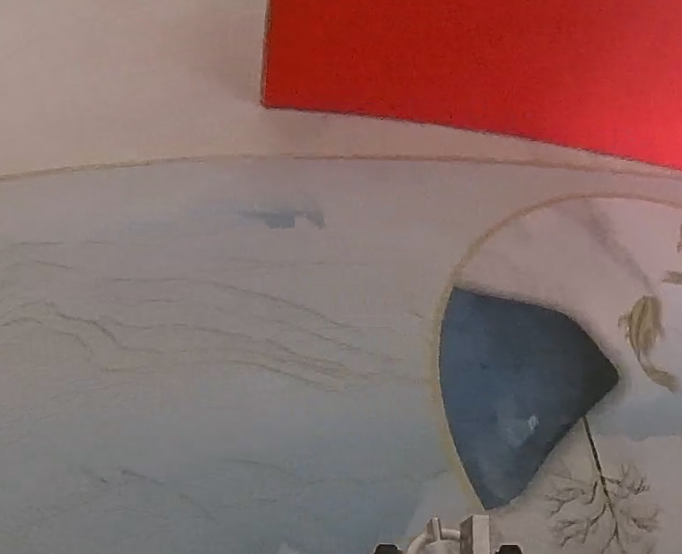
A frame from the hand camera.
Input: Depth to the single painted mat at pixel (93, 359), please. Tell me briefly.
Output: It's roughly 8.7 inches from the lens.
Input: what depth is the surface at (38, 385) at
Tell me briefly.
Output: Roughly 8.4 inches from the viewpoint.
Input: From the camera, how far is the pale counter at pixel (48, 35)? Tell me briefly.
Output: Its depth is about 15.1 inches.
